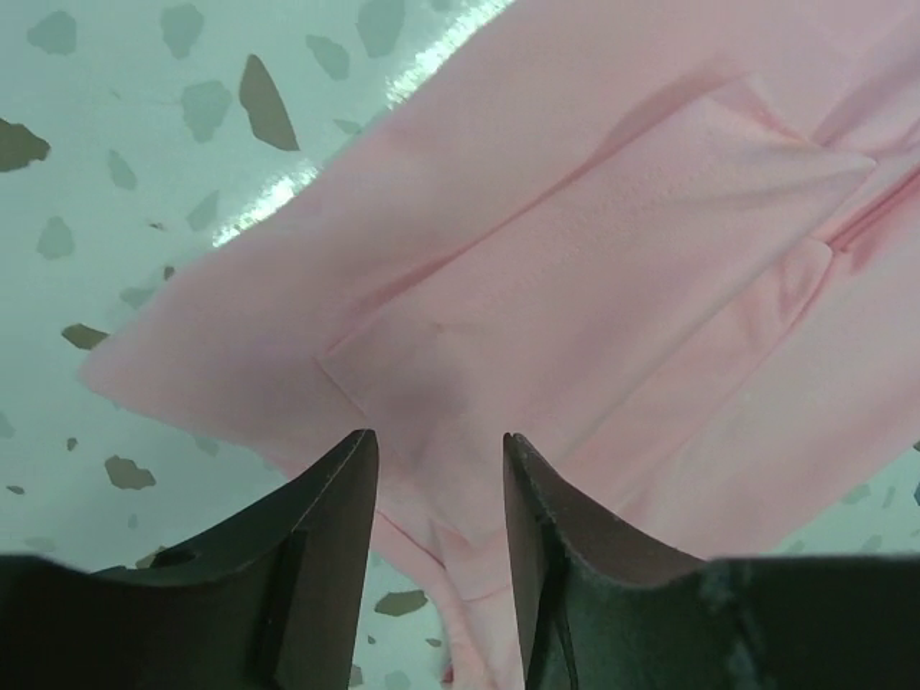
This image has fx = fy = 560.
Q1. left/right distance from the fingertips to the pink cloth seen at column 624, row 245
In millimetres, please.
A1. That's 60 millimetres right.

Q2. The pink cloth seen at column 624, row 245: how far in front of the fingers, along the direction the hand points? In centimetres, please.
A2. Close to 6.9 centimetres.

